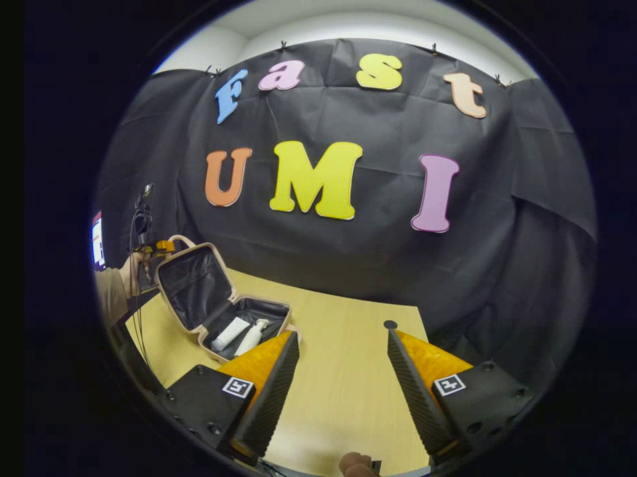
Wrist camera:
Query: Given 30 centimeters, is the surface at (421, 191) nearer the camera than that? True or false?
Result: False
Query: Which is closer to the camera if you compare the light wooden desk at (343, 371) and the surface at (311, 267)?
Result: The light wooden desk at (343, 371)
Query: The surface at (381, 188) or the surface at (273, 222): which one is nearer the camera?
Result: The surface at (381, 188)
